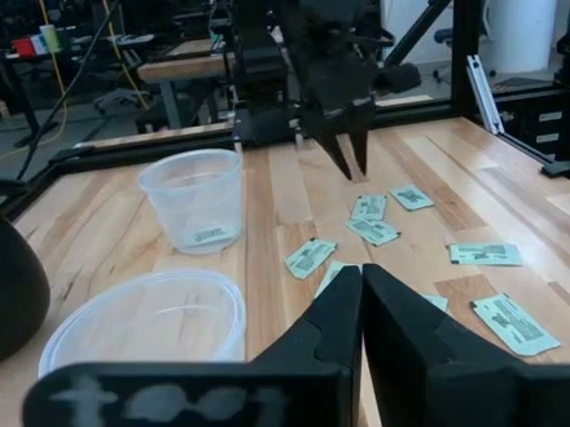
For the surface at column 552, row 179 versus the surface at column 483, row 355, closer to the camera is the surface at column 483, row 355.
The range from the camera to the surface at column 206, row 274 is 27.1 cm.
From where the picture was taken, the surface at column 262, row 153 is about 72.7 cm away.
The surface at column 121, row 83 lies at roughly 392.5 cm from the camera.
From where the picture was taken, the surface at column 162, row 278 is about 27.7 cm away.
The surface at column 467, row 335 is at a depth of 6.5 cm.
